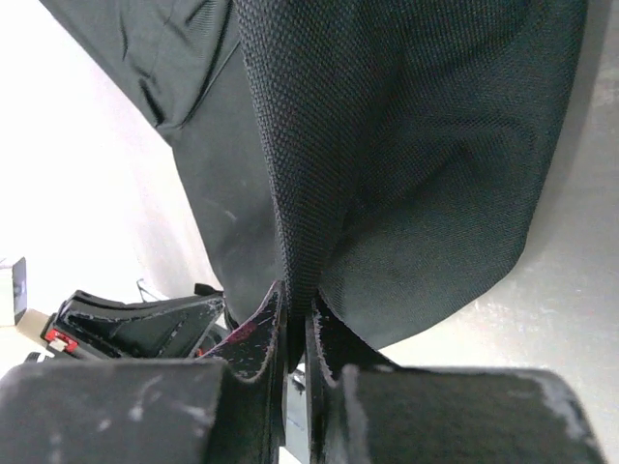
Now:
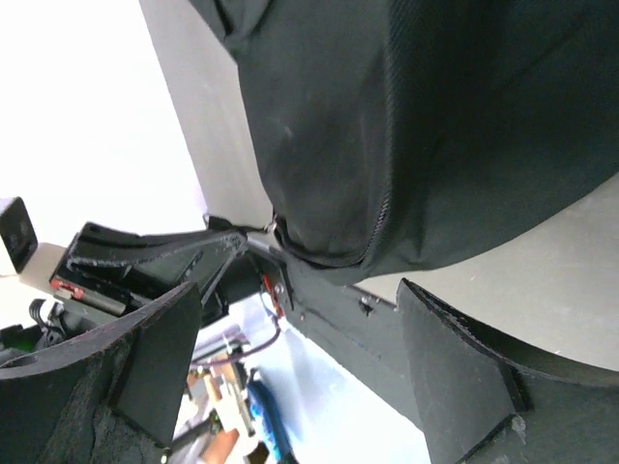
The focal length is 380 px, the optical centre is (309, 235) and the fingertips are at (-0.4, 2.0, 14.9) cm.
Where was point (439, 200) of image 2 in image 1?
[356, 290]
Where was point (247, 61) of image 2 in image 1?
[181, 147]
